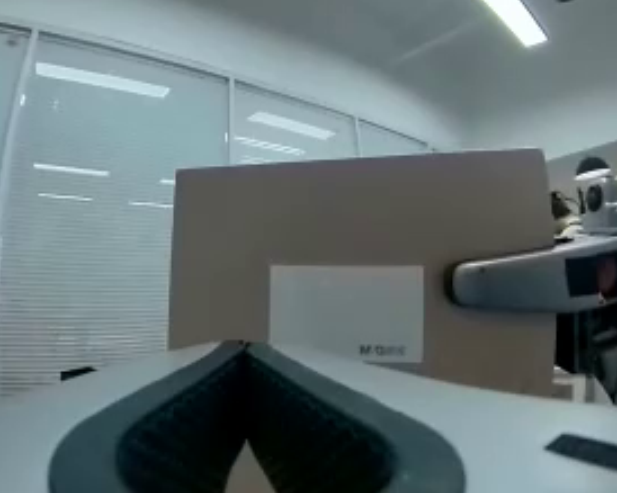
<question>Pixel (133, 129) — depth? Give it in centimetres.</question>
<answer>146</answer>
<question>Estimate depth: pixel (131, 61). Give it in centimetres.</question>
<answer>145</answer>
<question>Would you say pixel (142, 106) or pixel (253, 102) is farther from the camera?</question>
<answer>pixel (253, 102)</answer>
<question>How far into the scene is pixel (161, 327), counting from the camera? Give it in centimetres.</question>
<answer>154</answer>
